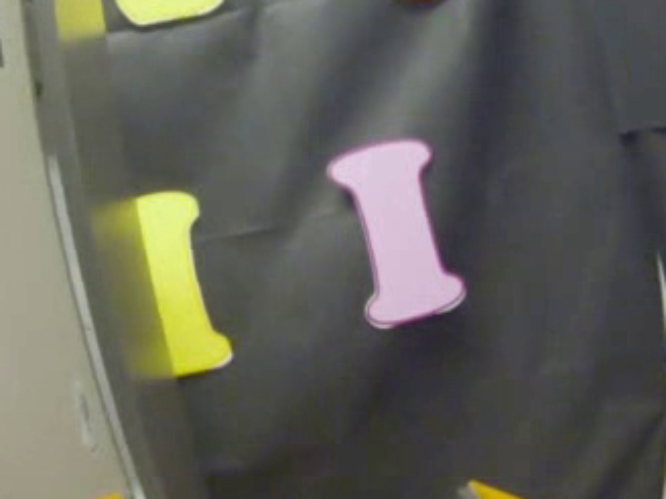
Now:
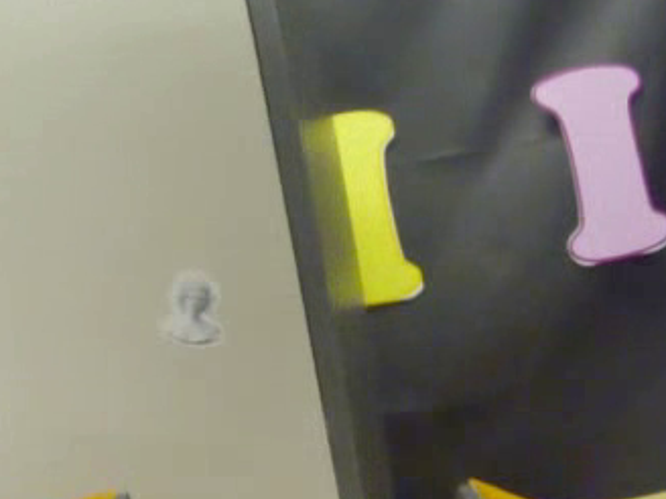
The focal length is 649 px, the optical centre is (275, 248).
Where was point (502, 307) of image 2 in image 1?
[307, 369]
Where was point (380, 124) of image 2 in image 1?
[185, 204]
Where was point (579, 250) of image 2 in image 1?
[376, 314]
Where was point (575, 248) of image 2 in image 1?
[372, 313]
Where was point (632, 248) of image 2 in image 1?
[426, 309]
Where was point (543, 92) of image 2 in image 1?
[338, 169]
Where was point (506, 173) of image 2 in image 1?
[305, 246]
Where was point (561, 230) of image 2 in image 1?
[358, 296]
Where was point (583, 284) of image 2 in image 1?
[382, 344]
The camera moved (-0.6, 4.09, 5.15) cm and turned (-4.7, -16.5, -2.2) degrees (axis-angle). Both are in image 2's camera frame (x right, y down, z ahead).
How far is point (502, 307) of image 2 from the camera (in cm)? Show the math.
In image 1: (307, 369)
Lens distortion: too large to triangulate
Depth ~ 85.0 cm
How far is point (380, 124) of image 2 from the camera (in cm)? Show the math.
In image 1: (185, 204)
Lens distortion: too large to triangulate
Depth ~ 87.8 cm
